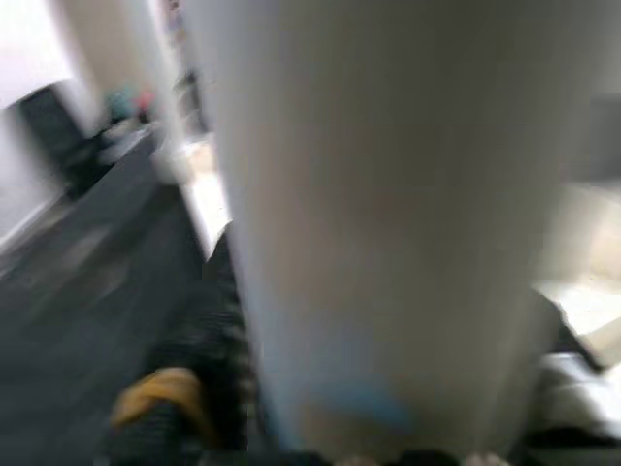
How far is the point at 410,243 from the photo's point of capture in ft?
0.19

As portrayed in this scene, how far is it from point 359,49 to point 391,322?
0.04 m

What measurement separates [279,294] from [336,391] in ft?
0.09

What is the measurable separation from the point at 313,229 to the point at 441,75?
1.08 inches

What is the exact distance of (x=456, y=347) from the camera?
6.9 centimetres

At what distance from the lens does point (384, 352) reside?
7.2 centimetres

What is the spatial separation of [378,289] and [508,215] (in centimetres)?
2.2

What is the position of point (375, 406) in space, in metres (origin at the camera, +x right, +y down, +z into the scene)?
(0.013, 0.037, 0.081)

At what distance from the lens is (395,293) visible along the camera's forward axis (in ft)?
0.21

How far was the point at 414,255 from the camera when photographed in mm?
60

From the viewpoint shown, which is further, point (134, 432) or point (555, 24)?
point (134, 432)

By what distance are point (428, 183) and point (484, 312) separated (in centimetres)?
2.6

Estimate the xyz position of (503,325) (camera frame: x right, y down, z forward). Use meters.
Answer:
(0.032, 0.017, 0.067)

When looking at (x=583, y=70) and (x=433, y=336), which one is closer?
(x=583, y=70)

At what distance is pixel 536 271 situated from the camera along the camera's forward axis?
62 mm

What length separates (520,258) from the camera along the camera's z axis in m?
0.06

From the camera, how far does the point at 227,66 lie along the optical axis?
51 millimetres

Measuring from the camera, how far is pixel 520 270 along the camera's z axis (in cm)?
6.1

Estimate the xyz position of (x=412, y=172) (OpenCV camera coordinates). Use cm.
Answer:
(1.3, -0.7, 5.3)

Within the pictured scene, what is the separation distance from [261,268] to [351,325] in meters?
0.02

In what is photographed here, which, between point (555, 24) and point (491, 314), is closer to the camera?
point (555, 24)
